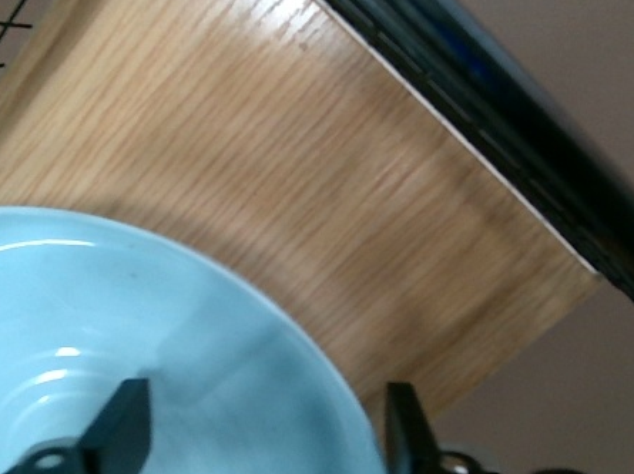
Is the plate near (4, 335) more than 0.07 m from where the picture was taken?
yes
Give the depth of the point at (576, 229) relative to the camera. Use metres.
0.122 m
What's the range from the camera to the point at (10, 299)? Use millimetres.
152 mm
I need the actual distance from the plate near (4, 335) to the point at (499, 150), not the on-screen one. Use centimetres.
14.2 cm
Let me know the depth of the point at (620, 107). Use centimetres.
28.2 cm
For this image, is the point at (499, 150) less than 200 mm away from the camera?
yes
